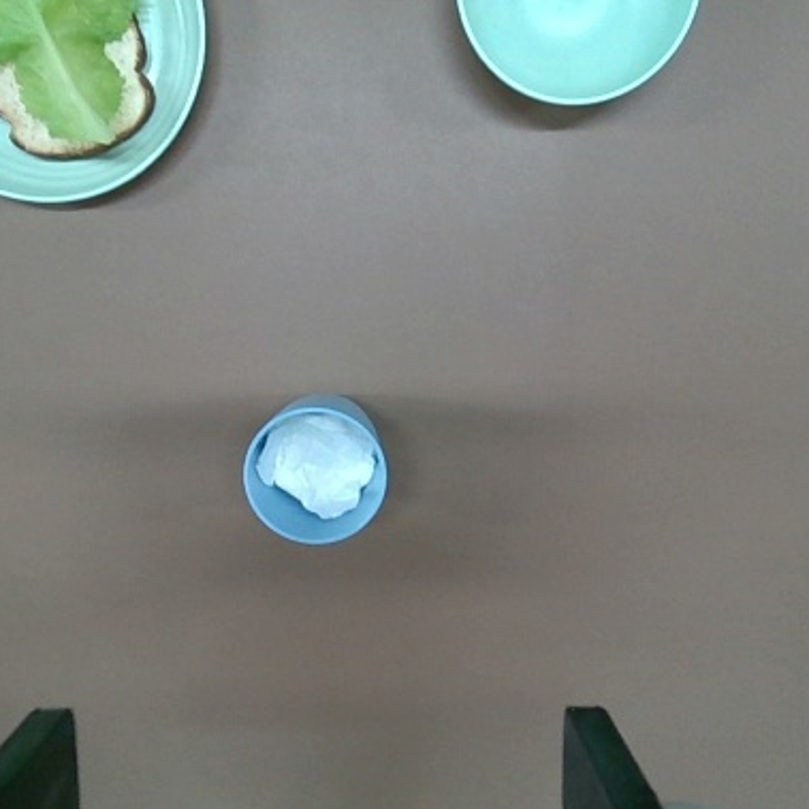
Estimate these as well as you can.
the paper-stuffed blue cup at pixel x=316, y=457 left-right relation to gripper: Left.
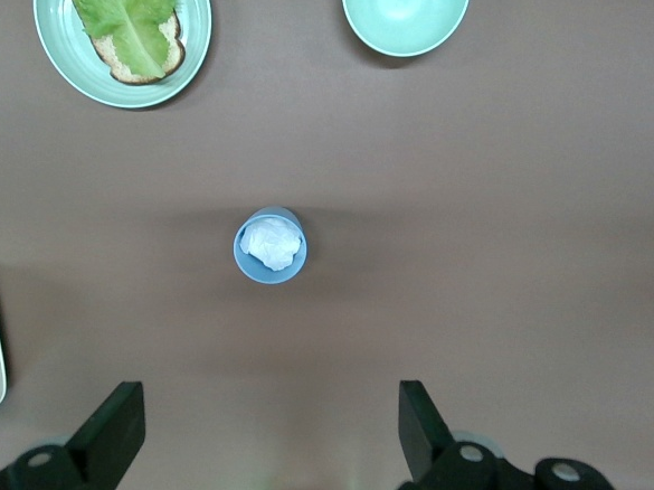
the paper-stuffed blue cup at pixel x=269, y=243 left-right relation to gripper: Left.
